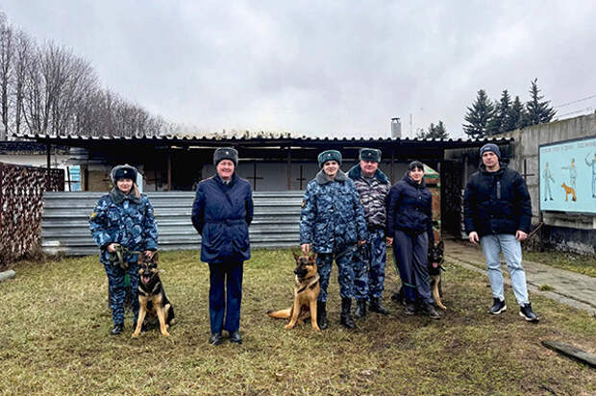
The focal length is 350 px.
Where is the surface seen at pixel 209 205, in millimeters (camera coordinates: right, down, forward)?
(-857, 69, 3391)

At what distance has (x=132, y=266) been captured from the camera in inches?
149

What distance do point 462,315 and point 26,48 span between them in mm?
34974

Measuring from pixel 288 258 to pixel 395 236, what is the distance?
13.5 ft

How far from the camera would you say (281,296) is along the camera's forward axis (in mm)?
5141

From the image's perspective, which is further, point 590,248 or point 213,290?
point 590,248

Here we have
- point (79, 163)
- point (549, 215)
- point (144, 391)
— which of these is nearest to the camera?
point (144, 391)

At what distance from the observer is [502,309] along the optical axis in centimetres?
419

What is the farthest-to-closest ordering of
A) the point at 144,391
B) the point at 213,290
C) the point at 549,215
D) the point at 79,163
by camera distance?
1. the point at 79,163
2. the point at 549,215
3. the point at 213,290
4. the point at 144,391

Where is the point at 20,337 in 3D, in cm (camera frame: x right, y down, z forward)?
(-290, 146, 368)

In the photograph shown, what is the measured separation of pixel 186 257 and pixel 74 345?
15.5 feet

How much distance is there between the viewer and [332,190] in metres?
3.82

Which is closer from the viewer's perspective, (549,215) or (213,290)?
(213,290)

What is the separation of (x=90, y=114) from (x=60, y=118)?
3.08m

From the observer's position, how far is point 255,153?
10930 millimetres

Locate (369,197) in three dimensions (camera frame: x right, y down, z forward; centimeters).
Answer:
(88, -1, 432)

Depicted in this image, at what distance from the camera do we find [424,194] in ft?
13.7

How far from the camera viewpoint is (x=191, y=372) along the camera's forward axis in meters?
2.93

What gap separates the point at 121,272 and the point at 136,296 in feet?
1.05

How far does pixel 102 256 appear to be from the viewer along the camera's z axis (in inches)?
146

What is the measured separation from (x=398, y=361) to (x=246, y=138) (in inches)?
268

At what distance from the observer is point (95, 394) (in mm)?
2617
